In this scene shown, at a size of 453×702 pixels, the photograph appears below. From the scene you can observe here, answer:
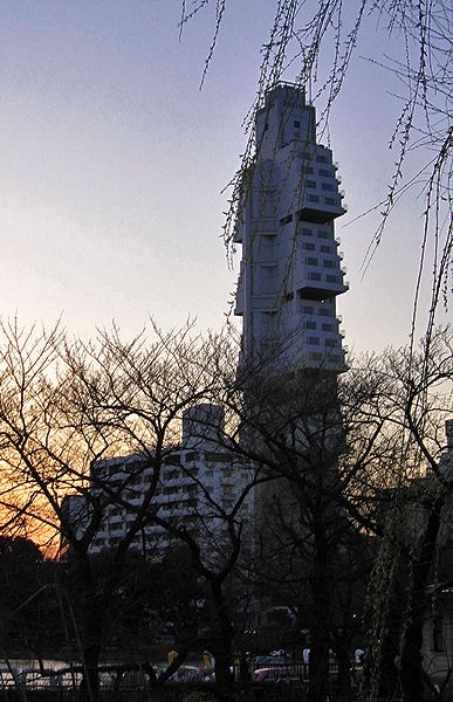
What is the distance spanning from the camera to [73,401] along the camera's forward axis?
12.8m

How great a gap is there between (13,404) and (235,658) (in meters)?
4.77

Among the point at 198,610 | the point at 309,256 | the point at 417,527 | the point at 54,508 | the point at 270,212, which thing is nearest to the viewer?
the point at 270,212

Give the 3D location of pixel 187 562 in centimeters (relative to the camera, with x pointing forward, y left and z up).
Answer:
(1547, 69, -380)

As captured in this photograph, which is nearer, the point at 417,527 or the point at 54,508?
the point at 417,527

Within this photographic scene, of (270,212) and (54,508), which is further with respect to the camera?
(54,508)

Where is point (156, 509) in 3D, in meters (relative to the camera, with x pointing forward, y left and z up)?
(13.81, 1.13, -2.55)

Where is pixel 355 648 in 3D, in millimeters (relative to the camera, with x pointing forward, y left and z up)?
(17000, -2545, -5889)

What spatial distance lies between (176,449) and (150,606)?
563 cm

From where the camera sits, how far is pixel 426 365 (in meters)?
1.72

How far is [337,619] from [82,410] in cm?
769

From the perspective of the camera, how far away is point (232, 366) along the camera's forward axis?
48.4ft

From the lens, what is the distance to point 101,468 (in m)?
13.8

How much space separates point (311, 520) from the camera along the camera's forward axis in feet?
41.3

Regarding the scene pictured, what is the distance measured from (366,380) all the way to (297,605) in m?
4.82

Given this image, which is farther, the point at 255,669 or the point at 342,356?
the point at 342,356

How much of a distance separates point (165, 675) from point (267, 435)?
3218 mm

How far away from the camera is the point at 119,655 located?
12266 mm

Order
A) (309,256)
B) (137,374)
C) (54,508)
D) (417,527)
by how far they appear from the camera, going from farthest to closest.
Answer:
(309,256), (137,374), (54,508), (417,527)

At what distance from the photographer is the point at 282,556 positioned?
15.3 metres

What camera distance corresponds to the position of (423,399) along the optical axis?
66.9 inches

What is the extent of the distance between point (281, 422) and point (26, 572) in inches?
182

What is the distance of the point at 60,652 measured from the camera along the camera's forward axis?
8.14m
